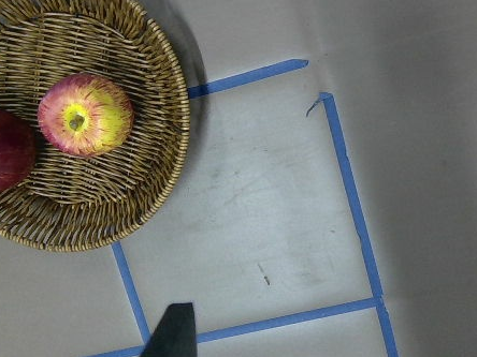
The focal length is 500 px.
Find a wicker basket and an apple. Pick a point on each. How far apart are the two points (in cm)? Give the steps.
Wicker basket: pixel (31, 25), depth: about 42.1 cm
Apple: pixel (84, 112), depth: about 38.5 cm
Offset in the image plane: about 9.7 cm
Depth offset = 42.1 - 38.5 = 3.6 cm
Distance = sqrt(offset in the image plane^2 + depth offset^2) = sqrt(9.7^2 + 3.6^2) = 10.3 cm
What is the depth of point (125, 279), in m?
0.465
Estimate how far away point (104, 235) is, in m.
0.427
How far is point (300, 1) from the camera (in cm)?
40.8
